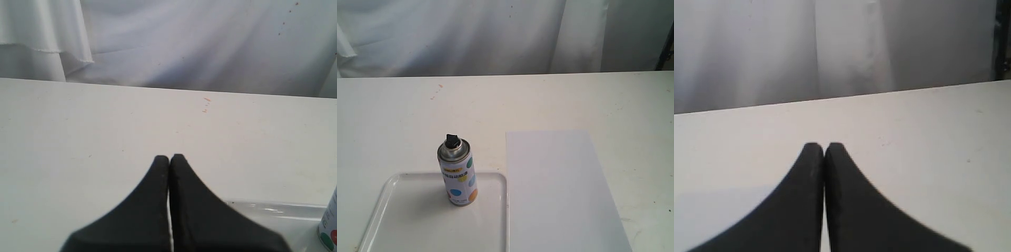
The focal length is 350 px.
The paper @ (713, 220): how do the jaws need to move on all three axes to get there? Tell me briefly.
Estimate: 14 cm left, 25 cm down and 28 cm forward.
